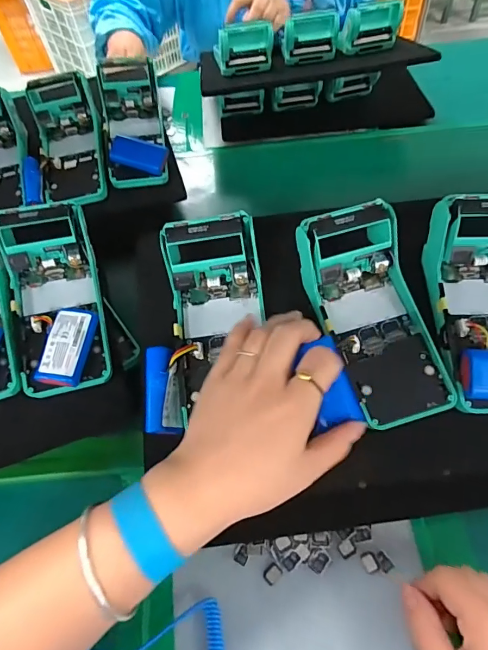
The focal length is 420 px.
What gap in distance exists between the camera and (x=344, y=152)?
0.686m

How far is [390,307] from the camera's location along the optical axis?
35.2 centimetres

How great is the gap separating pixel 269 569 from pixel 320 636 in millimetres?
56

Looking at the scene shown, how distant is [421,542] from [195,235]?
12.15 inches

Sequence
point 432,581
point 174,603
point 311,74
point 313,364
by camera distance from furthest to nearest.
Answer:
point 311,74 → point 174,603 → point 432,581 → point 313,364

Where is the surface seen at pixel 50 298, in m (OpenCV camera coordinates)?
(-0.185, -0.026, 0.396)

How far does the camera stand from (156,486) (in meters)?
0.248

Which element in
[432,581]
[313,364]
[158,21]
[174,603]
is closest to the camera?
[313,364]

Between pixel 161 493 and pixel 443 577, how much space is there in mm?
204

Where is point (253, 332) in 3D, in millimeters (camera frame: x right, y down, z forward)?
(6, 5, 287)

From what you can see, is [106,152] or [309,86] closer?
[106,152]

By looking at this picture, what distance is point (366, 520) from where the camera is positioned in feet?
1.099

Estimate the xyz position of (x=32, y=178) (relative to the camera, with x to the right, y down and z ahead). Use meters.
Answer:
(-0.262, -0.182, 0.510)

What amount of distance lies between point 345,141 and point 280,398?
1.853 feet

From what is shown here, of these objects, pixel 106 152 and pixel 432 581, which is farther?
pixel 106 152

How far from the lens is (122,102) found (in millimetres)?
553

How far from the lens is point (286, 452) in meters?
0.253

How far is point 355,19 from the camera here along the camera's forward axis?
1.963 feet

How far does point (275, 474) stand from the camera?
0.255 meters

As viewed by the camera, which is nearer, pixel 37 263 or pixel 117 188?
pixel 37 263

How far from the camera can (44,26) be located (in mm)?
1845

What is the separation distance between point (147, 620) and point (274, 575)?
10.3 cm

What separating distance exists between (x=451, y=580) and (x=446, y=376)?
0.454ft
